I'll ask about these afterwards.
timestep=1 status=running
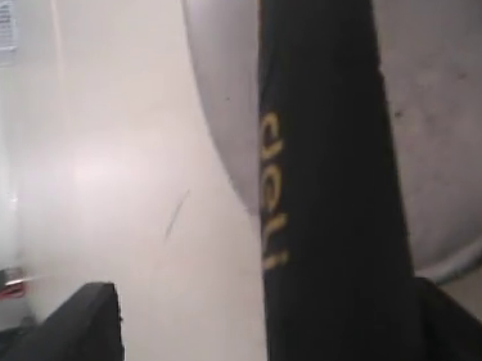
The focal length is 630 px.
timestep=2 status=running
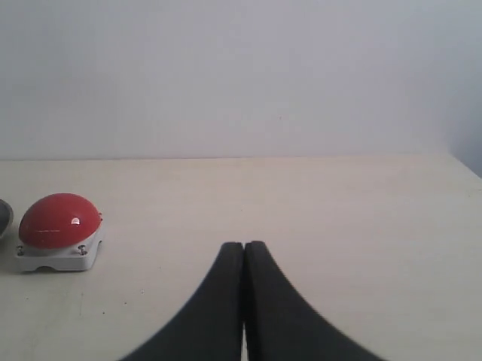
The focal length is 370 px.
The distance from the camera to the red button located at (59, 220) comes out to 17.1 in.
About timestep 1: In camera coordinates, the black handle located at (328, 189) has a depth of 3.5 in.
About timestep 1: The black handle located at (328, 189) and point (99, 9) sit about 17.7 in from each other.
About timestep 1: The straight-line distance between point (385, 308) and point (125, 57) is 14.9 in.
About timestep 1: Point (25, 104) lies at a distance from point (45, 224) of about 9.8 in.
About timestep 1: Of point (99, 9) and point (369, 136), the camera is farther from point (99, 9).
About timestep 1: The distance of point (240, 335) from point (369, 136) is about 8.4 in.
